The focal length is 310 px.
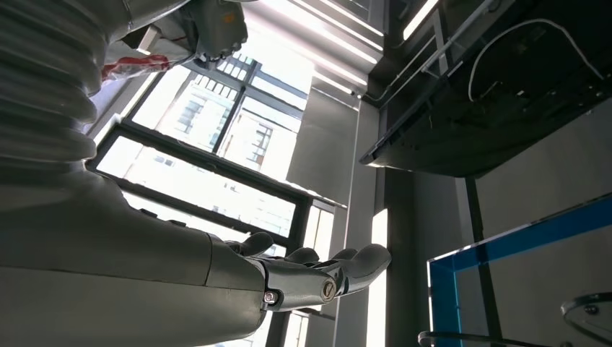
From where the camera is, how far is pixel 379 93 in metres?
3.133

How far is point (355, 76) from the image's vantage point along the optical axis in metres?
2.877

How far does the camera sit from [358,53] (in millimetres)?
2801

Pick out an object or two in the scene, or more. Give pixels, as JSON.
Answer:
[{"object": "blue-edged glass panel", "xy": [519, 275]}]
